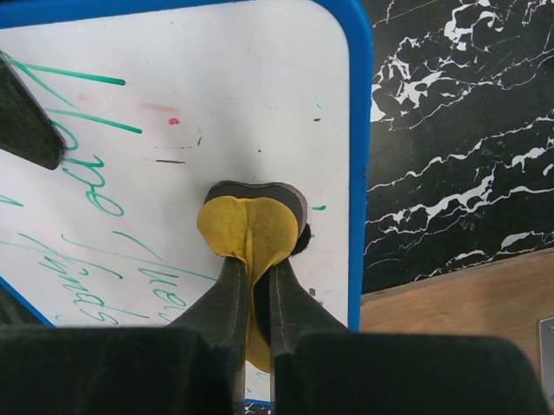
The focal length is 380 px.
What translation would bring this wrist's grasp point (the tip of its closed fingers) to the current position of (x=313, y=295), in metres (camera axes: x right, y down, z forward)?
(0.029, 0.021, 0.022)

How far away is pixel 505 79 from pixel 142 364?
0.34m

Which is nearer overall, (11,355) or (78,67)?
(11,355)

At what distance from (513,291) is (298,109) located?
0.32m

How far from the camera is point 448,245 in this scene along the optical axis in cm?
32.6

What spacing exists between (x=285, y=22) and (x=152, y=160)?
0.217ft

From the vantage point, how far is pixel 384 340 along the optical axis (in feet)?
0.11

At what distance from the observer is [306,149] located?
11.6 cm

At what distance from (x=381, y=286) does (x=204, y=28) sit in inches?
11.06

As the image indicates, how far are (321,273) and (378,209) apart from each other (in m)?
0.17

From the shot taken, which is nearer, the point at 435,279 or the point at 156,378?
the point at 156,378

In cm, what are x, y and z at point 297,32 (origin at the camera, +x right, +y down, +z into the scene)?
(0.5, -4.3, 9.2)

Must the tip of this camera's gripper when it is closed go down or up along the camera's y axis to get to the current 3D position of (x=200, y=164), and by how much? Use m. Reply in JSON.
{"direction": "up", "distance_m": 0.034}

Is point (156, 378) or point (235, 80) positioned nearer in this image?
point (156, 378)

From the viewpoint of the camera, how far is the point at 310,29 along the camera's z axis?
0.300ft

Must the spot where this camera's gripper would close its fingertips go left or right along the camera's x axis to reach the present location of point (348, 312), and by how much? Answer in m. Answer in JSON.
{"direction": "right", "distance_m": 0.046}

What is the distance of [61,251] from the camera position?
181mm

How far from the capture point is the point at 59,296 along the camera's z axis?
0.22m

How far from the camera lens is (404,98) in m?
0.29

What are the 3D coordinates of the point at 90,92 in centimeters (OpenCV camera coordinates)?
(-5.8, -3.6, 11.4)

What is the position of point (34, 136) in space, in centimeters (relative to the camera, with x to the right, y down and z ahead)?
(-8.1, -2.4, 12.2)

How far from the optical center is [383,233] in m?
0.32

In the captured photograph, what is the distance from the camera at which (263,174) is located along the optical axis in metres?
0.13

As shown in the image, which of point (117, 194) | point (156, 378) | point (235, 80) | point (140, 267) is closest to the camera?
point (156, 378)

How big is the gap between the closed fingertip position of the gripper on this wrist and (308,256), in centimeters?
2.5

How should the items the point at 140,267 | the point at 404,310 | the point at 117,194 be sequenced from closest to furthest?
the point at 117,194 → the point at 140,267 → the point at 404,310

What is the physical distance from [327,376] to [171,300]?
180 mm
